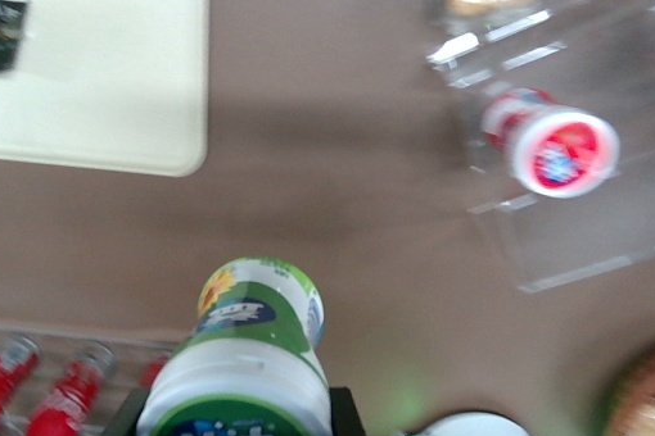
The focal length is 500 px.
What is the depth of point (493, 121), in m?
0.371
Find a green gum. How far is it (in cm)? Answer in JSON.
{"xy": [238, 428], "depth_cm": 12.5}
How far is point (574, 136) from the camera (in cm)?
29.9
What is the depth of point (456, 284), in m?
0.546
